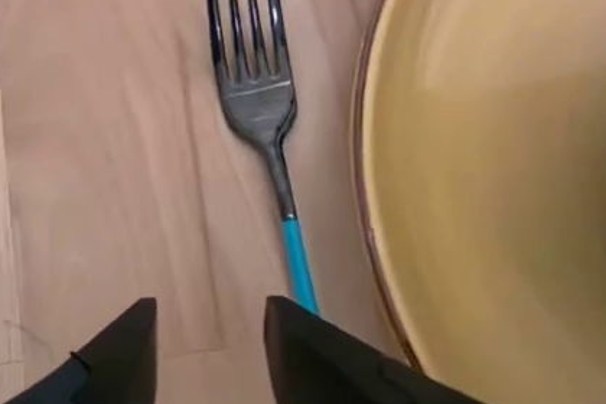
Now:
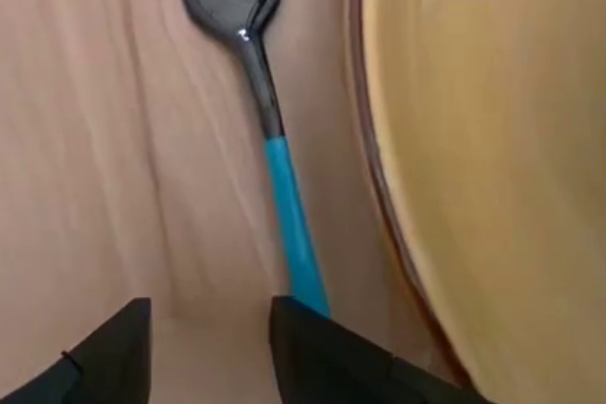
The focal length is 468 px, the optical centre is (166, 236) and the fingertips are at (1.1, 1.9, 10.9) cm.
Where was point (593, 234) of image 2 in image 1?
[541, 298]
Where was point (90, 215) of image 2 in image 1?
[157, 268]
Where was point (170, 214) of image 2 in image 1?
[218, 272]
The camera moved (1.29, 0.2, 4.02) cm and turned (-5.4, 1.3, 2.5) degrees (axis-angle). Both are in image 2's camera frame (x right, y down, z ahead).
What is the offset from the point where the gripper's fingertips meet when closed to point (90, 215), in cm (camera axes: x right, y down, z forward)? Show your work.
In image 1: (157, 268)
Lens distortion: small
With the camera's turn undone = (157, 268) rotated by (5.4, -1.3, -2.5) degrees = (147, 224)
Parallax in x = 147 − 90 = 57 px
Pixels from centre = 147 − 166 = -19 px
Depth = (focal length × move right − pixels from centre × move ahead) / parallax = (468 × 1.29 − (-19) × 4.02) / 57 = (603.72 − (-76.38)) / 57 = 680.1 / 57 = 11.9 cm
Right of the camera = (x − centre x) × depth / focal length = (90 − 166) × 11.9 / 468 = -1.9 cm
Down from the camera = (y − centre y) × depth / focal length = (215 − 236) × 11.9 / 468 = -0.5 cm
Offset = (right, down, depth) − fingertips = (-1.9, -0.5, 11.9) − (1.1, 1.9, 10.9) = (-3.0, -2.4, 1.0) cm
If I closed now, would that point be between the fingertips? no
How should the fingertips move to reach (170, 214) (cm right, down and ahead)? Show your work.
In image 1: (218, 272)
Lens distortion: small
With the camera's turn undone = (218, 272) rotated by (5.4, -1.3, -2.5) degrees = (208, 226)
Parallax in x = 208 − 170 = 38 px
Pixels from centre = 208 − 166 = 42 px
Depth = (focal length × move right − pixels from centre × move ahead) / parallax = (468 × 1.29 − 42 × 4.02) / 38 = (603.72 − 168.84) / 38 = 434.88 / 38 = 11.4 cm
Right of the camera = (x − centre x) × depth / focal length = (170 − 166) × 11.4 / 468 = 0.1 cm
Down from the camera = (y − centre y) × depth / focal length = (214 − 236) × 11.4 / 468 = -0.5 cm
Offset = (right, down, depth) − fingertips = (0.1, -0.5, 11.4) − (1.1, 1.9, 10.9) = (-1.0, -2.4, 0.5) cm
If I closed now, would that point be between the fingertips? no
